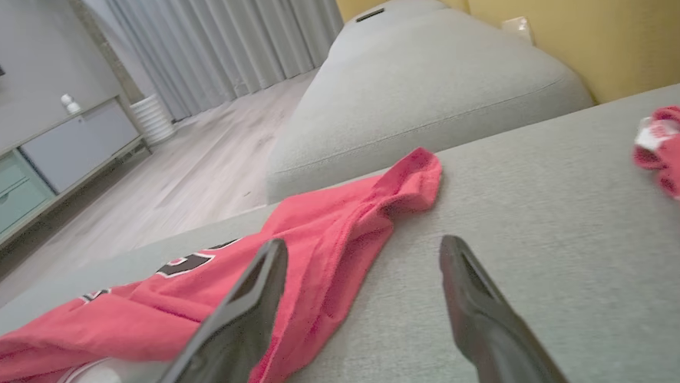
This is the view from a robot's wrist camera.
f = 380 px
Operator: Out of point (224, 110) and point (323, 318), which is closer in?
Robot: point (323, 318)
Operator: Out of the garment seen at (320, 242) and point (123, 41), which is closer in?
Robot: garment seen at (320, 242)
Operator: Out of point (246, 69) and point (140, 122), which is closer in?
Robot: point (140, 122)
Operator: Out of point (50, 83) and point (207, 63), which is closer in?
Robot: point (50, 83)
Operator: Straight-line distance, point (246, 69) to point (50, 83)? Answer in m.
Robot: 1.58
